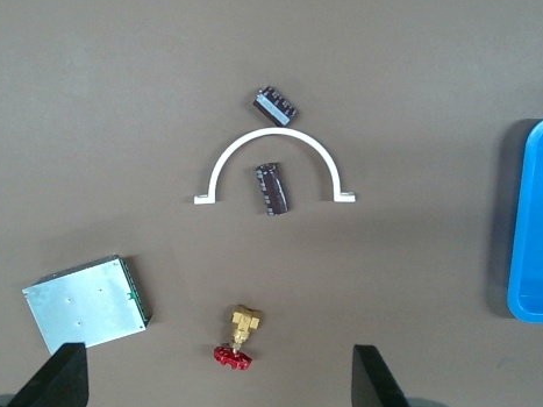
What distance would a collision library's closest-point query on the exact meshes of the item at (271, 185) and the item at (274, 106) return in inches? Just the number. 2
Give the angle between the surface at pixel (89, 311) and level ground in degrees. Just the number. 1
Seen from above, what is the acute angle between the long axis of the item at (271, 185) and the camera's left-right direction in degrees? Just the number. 75
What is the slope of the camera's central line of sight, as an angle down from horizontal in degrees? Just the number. 79
